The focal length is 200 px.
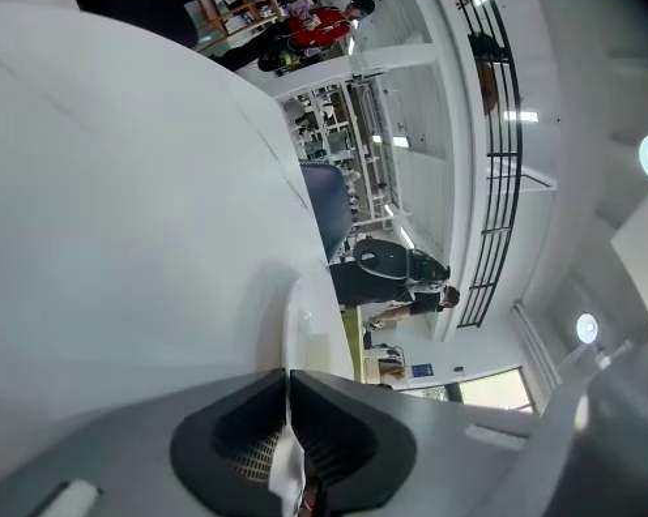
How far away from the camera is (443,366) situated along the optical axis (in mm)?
3776

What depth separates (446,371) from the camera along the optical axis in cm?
368.2

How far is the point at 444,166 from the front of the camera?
264.3 cm

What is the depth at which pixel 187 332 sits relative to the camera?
0.057 meters

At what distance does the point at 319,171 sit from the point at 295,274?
45.3 centimetres

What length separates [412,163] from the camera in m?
3.911

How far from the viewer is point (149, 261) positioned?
0.047 m

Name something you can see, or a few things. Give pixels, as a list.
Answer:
- plate (302,324)

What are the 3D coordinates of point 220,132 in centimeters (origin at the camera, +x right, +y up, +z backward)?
(-5.9, 7.8, -9.9)

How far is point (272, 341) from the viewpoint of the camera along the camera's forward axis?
12.3 centimetres

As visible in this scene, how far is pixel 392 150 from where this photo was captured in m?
2.399

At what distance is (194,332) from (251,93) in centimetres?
22.1

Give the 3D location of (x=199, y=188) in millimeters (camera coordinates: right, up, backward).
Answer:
(-55, 33, -76)

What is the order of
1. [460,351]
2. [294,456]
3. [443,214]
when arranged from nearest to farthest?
[294,456]
[443,214]
[460,351]

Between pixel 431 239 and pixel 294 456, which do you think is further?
pixel 431 239

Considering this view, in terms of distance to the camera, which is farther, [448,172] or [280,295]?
[448,172]

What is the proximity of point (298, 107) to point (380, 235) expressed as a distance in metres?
3.806

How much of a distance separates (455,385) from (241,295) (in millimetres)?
5161
